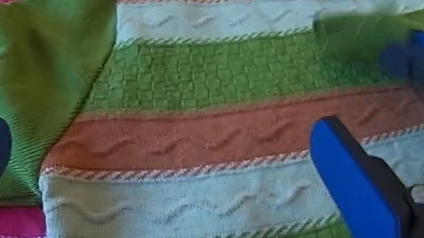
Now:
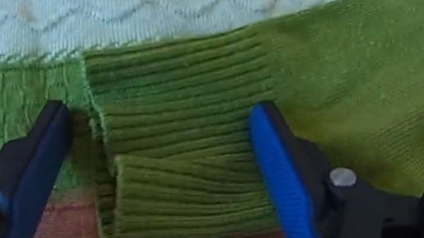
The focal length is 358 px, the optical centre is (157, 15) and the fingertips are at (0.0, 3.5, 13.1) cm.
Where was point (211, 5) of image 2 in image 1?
[353, 11]
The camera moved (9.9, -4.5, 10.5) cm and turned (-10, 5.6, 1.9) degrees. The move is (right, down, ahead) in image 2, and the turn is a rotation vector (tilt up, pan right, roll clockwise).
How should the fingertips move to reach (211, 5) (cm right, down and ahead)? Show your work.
Match in image 1: (353, 11)
Lens distortion: too large to triangulate
Depth by eye ≈ 13.9 cm
Right of the camera = (x - centre x) × depth / focal length = (211 - 157) × 13.9 / 358 = 2.1 cm
Down from the camera = (y - centre y) × depth / focal length = (5 - 15) × 13.9 / 358 = -0.4 cm
From the fingertips = (right, down, depth) - fingertips = (2.1, -0.4, 13.9) - (0.0, 3.5, 13.1) = (2.1, -3.9, 0.8) cm
Would closing now pinch that exact spot? no
